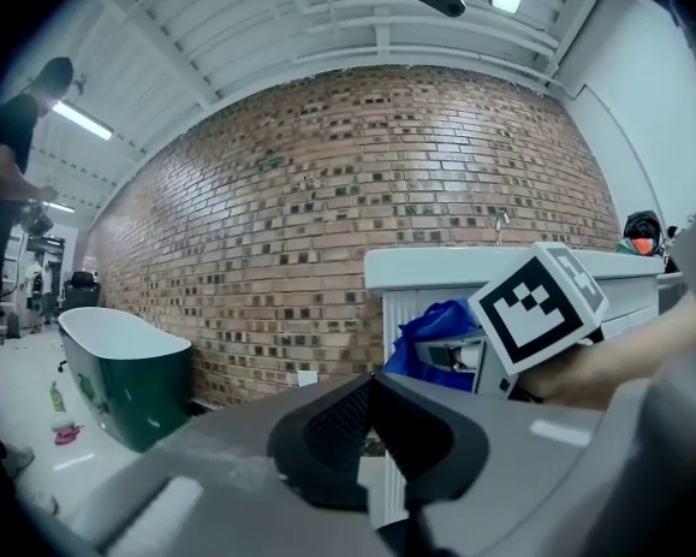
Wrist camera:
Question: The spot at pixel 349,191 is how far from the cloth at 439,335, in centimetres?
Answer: Approximately 76.7 centimetres.

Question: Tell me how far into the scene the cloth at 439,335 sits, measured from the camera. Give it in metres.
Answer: I'd estimate 0.176 metres.

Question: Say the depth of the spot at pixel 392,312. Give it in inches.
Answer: Close to 10.0 inches.

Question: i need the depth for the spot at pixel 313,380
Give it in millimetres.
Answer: Around 722 millimetres.

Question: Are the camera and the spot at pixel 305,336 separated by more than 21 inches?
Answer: yep

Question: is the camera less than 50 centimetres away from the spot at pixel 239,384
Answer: nope

